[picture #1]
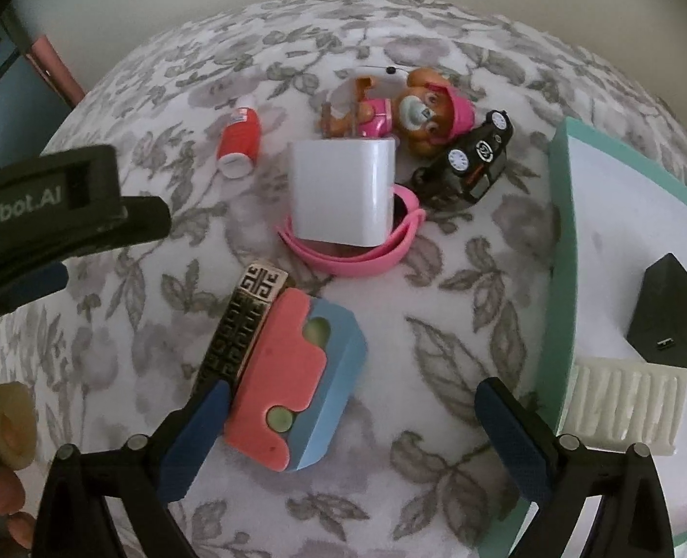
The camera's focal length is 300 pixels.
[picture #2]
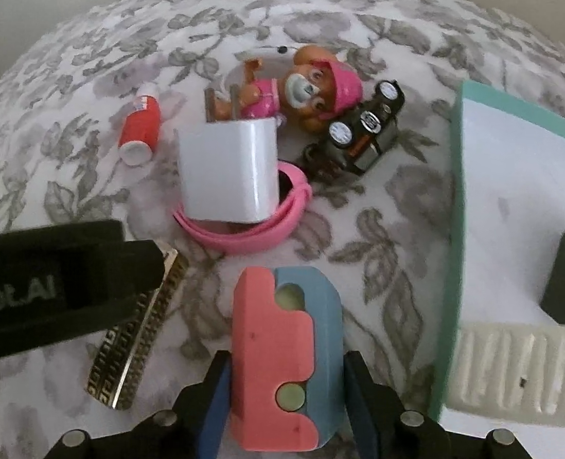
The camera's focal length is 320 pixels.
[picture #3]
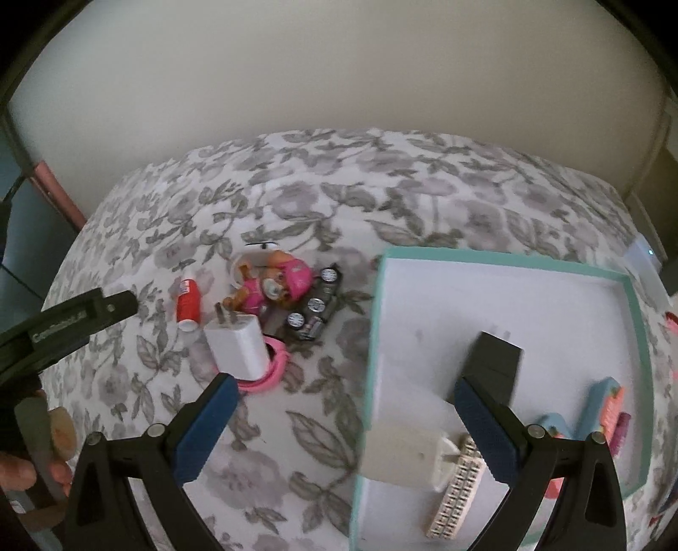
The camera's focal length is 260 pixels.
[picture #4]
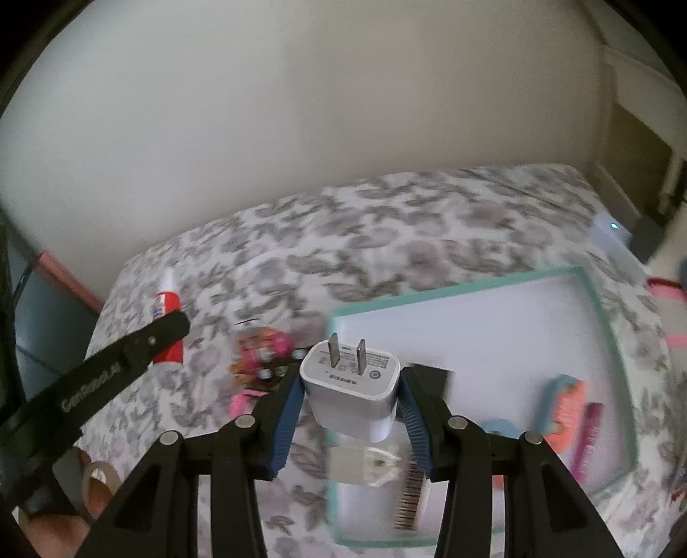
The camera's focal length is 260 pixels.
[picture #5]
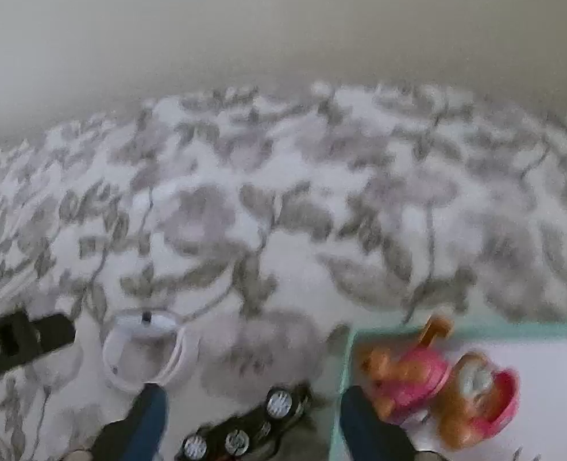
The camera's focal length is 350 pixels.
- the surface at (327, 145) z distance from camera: 0.281 m
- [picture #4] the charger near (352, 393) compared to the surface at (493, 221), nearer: the charger near (352, 393)
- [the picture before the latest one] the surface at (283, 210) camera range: 0.451 m
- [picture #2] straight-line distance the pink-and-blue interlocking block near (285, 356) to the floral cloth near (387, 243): 0.071 m
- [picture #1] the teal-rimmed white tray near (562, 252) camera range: 0.107 m
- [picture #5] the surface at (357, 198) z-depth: 0.225 m
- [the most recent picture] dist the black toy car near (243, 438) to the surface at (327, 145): 0.223 m
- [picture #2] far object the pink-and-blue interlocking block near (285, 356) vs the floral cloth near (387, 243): the floral cloth
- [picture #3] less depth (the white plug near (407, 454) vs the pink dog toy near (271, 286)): the white plug
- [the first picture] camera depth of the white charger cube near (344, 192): 0.107 m
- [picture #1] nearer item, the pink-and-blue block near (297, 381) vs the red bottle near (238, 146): the pink-and-blue block
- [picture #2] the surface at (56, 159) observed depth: 0.209 m
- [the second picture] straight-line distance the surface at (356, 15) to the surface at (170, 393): 0.293 m
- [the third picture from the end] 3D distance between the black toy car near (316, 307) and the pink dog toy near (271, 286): 0.037 m
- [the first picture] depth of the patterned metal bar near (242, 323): 0.119 m
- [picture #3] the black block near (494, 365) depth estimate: 0.148 m
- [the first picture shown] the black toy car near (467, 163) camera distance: 0.114 m
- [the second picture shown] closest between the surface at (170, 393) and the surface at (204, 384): the surface at (204, 384)
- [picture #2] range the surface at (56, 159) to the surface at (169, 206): 0.140 m
